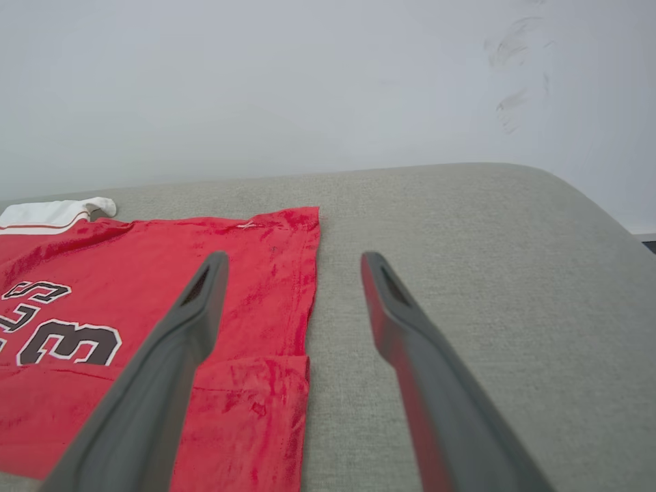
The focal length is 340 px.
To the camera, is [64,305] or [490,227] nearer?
[64,305]

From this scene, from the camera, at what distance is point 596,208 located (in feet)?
1.26

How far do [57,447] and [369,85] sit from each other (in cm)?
58.6

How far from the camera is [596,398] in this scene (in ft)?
0.69

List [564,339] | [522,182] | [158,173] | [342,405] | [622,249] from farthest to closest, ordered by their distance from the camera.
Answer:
[158,173], [522,182], [622,249], [564,339], [342,405]

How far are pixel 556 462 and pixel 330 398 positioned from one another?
0.404ft

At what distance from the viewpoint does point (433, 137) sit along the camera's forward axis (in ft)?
2.01

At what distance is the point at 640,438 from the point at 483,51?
0.54 m

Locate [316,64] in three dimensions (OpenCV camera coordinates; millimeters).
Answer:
(-18, -291, 531)

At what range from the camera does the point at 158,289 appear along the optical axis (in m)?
0.27

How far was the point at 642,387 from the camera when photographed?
0.22 meters

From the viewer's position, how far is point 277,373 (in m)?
0.21

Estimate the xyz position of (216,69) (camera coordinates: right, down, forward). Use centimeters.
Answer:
(-18.1, -28.9, 52.3)

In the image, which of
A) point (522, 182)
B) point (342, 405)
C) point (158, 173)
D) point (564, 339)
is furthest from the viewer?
point (158, 173)

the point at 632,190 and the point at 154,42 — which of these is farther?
the point at 632,190

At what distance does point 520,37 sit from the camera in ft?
1.72

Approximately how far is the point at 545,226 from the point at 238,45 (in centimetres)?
48.5

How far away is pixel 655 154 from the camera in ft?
2.12

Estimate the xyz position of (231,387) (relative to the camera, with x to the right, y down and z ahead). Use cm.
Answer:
(-6.1, 9.0, 20.7)

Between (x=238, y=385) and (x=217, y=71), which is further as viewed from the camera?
(x=217, y=71)

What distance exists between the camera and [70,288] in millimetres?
277

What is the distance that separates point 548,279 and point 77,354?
1.204 ft

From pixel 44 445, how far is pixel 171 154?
1.741ft
